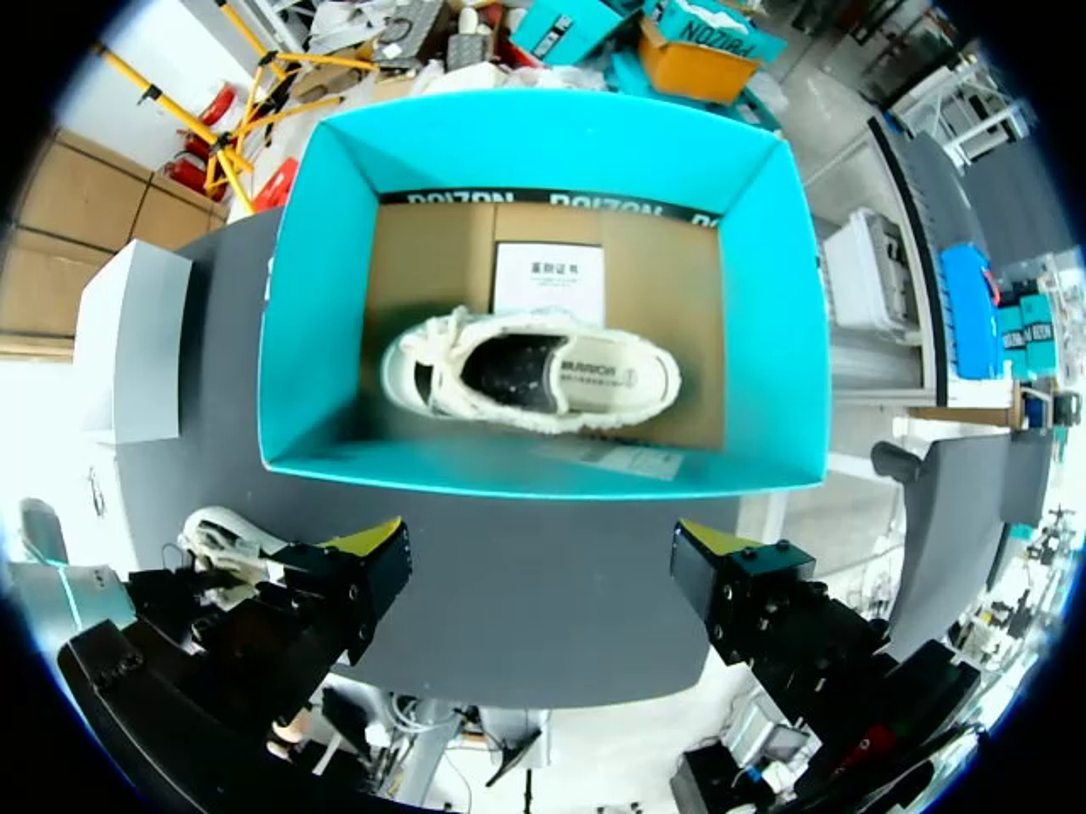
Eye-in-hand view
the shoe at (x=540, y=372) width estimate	8.7 cm
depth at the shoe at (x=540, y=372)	25.7 cm
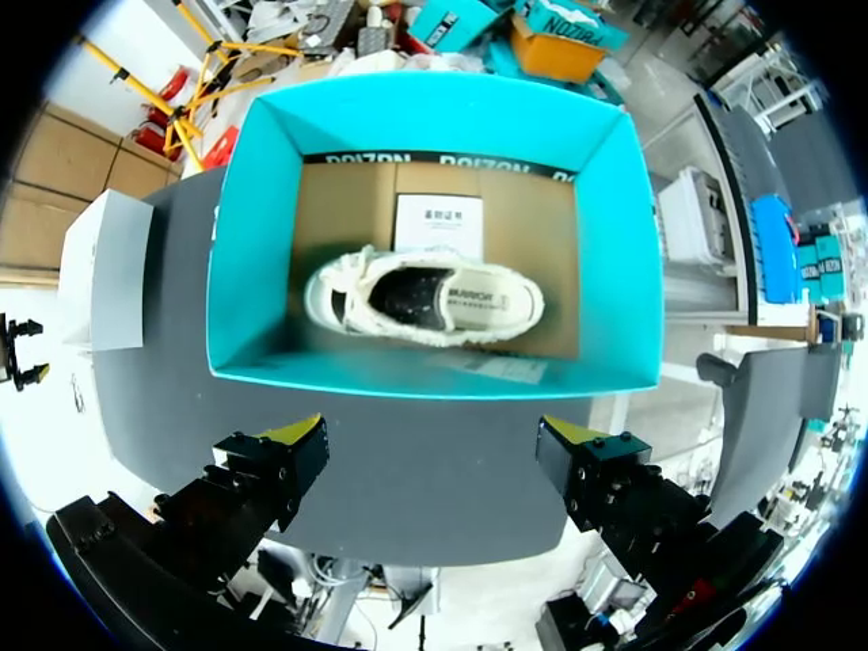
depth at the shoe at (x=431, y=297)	25.7 cm
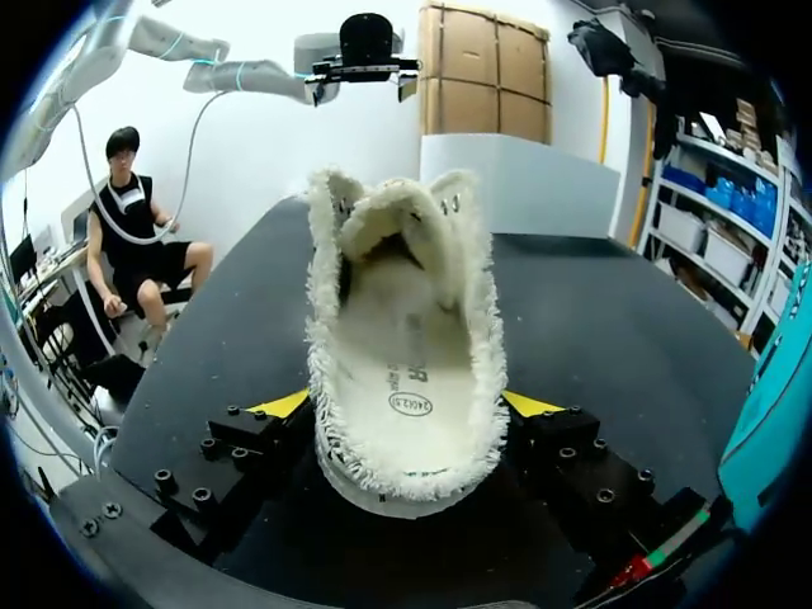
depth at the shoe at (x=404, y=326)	13.2 cm
